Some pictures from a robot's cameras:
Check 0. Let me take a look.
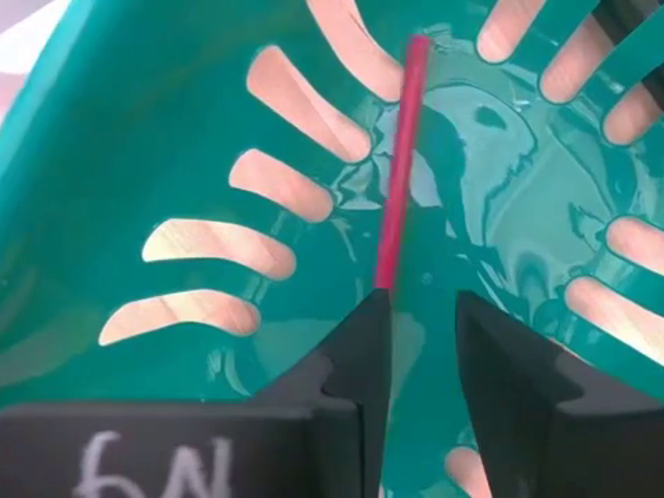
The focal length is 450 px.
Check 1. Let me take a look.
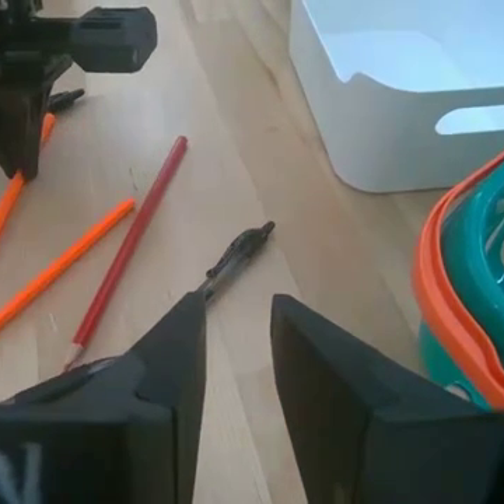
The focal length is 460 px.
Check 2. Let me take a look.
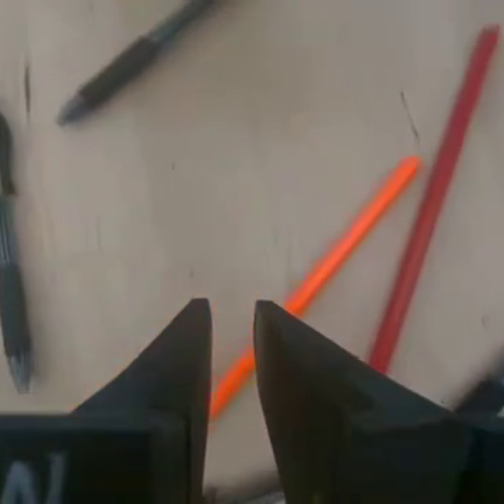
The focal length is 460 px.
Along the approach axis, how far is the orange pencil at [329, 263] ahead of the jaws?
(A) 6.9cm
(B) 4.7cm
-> A
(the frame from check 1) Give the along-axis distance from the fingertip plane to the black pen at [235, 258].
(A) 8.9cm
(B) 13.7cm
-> B
